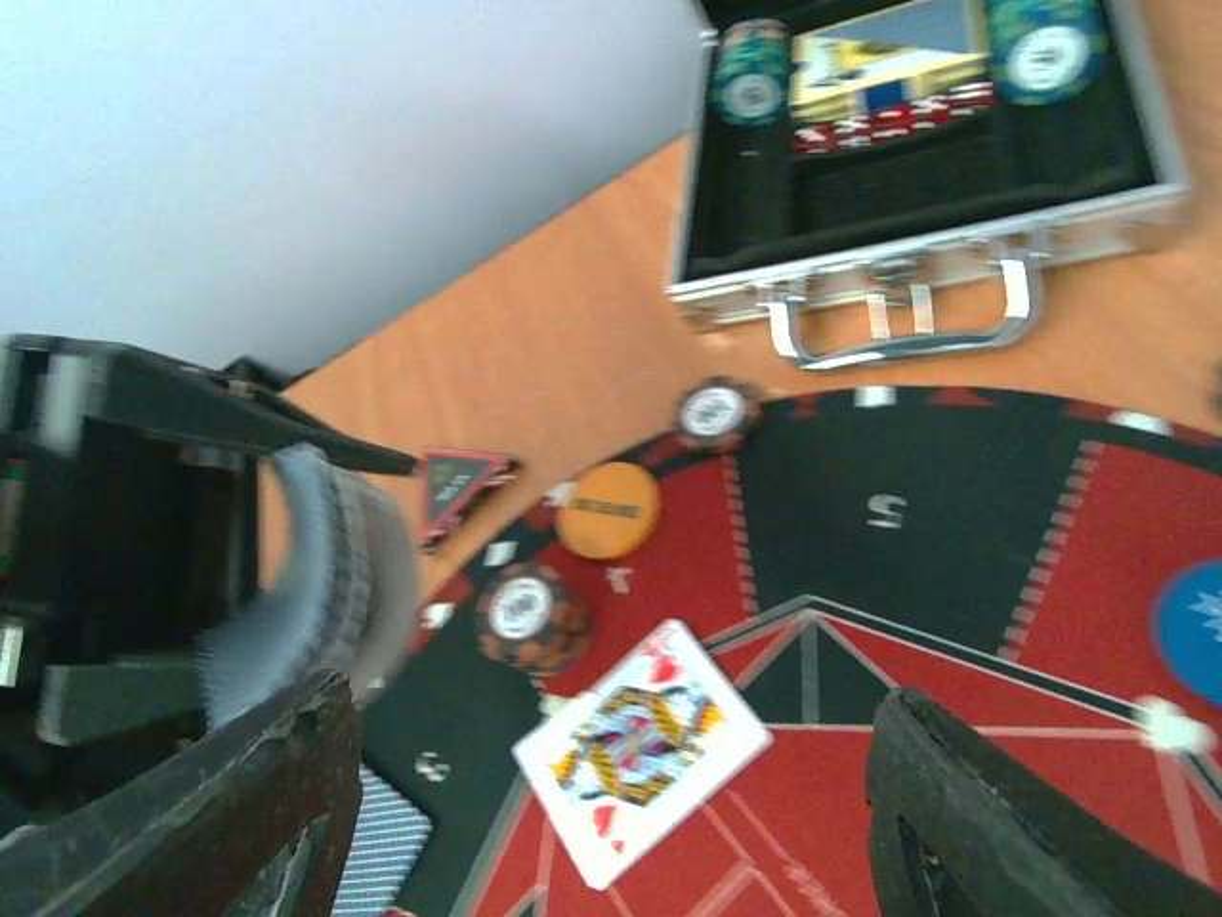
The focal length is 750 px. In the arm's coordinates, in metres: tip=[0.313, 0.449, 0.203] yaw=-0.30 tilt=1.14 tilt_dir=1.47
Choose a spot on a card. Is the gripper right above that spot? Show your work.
Card: pixel (634, 753)
Where the gripper would land: (863, 865)
Error right in the picture ≈ -0.078 m
Error up in the picture ≈ 0.042 m
Picture right, in the arm's axes = (cos(yaw), sin(yaw)) = (cos(-0.30), sin(-0.30)) = (0.955, -0.296)
Picture up, in the arm's axes = (-sin(yaw), cos(yaw)) = (0.296, 0.955)
Move = error right · picture right + error up · picture up = -0.078 · (0.955, -0.296) + 0.042 · (0.296, 0.955) = (-0.062, 0.063) m
Target = tip + move = (0.313, 0.449) + (-0.062, 0.063) = (0.251, 0.512) m
Distance to move = √((-0.062)² + 0.063²) = 0.088 m
Lined up (within 0.02 m)? 0.088 ≥ 0.02, so no
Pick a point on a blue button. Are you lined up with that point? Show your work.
Blue button: pixel (1190, 602)
Where the gripper would land: (863, 865)
Error right in the picture ≈ 0.114 m
Error up in the picture ≈ 0.066 m
Picture right, in the arm's axes = (cos(yaw), sin(yaw)) = (cos(-0.30), sin(-0.30)) = (0.955, -0.296)
Picture up, in the arm's axes = (-sin(yaw), cos(yaw)) = (0.296, 0.955)
Move = error right · picture right + error up · picture up = 0.114 · (0.955, -0.296) + 0.066 · (0.296, 0.955) = (0.128, 0.029) m
Target = tip + move = (0.313, 0.449) + (0.128, 0.029) = (0.441, 0.478) m
Distance to move = √(0.128² + 0.029²) = 0.131 m
Lined up (within 0.02 m)? 0.131 ≥ 0.02, so no
